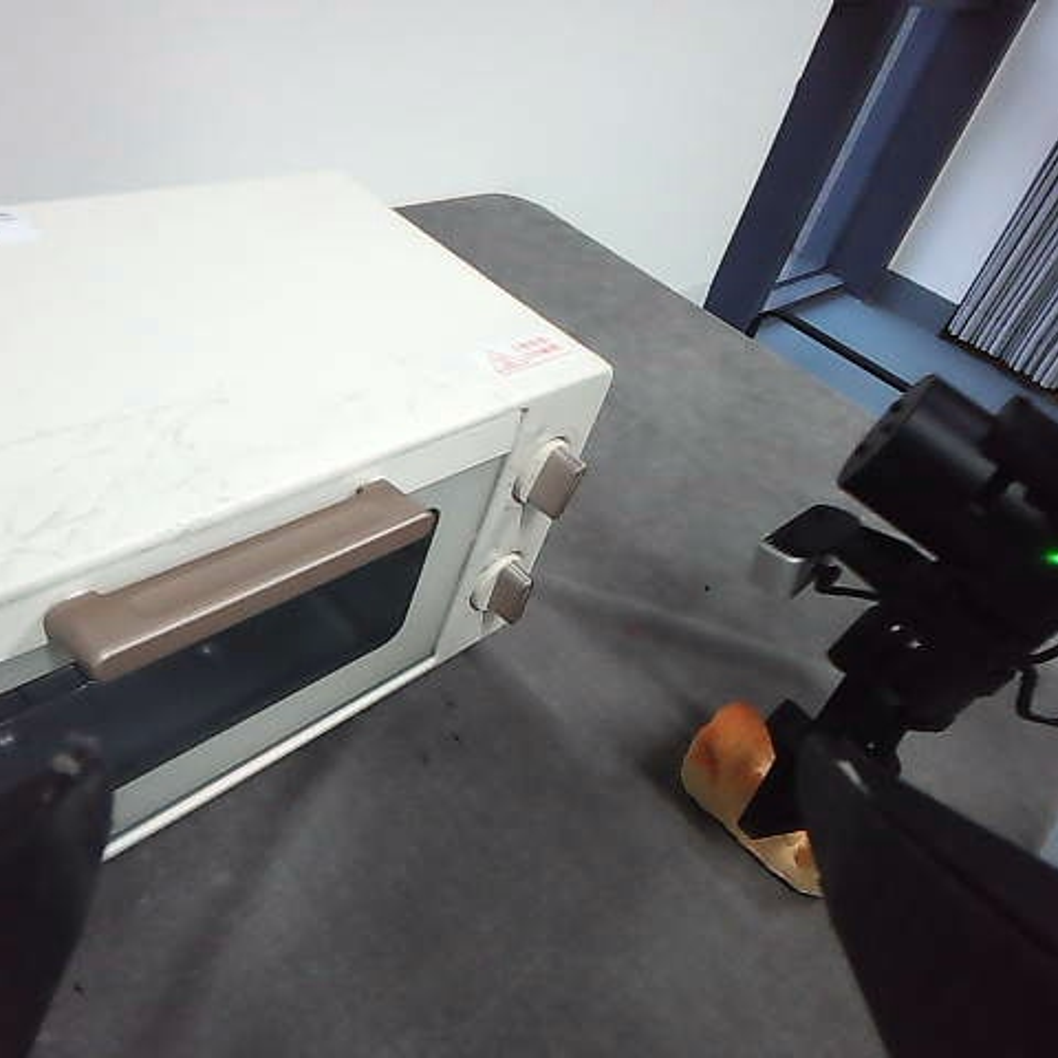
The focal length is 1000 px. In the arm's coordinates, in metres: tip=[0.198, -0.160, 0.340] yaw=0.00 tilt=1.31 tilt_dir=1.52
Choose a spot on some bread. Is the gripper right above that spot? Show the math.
Bread: pixel (732, 763)
Spot straight below the gripper: below the image
Gap right in the image ~ 0.201 m
Gap up in the image ~ 0.270 m
Image right, in the arm's axes = (cos(yaw), sin(yaw)) = (cos(0.00), sin(0.00)) = (1.000, 0.000)
Image up, in the arm's axes = (-sin(yaw), cos(yaw)) = (0.000, 1.000)
Move = gap right * image right + gap up * image up = 0.201 * (1.000, 0.000) + 0.270 * (0.000, 1.000) = (0.201, 0.270) m
Target = tip + move = (0.198, -0.160) + (0.201, 0.270) = (0.399, 0.110) m
Length of the move = sqrt(0.201**2 + 0.270**2) = 0.337 m
Lined up (within 0.02 m)? 0.337 >= 0.02, so no
